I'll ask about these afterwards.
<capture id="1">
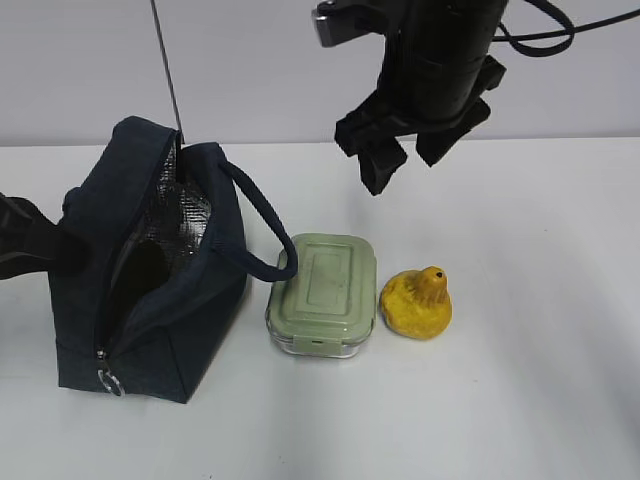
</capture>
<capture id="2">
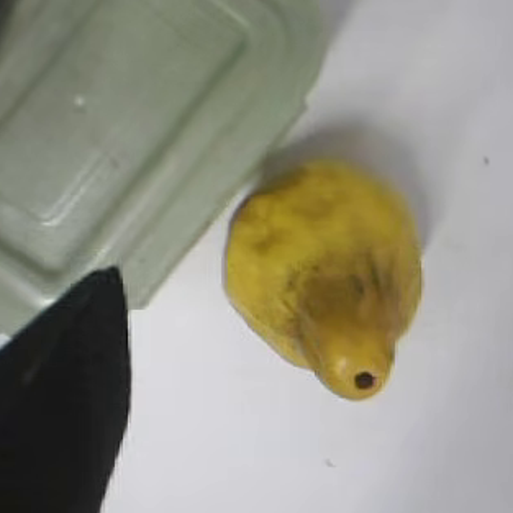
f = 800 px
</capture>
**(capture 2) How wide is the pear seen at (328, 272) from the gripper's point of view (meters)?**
about 0.067 meters

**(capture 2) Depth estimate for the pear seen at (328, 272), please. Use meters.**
about 0.245 meters

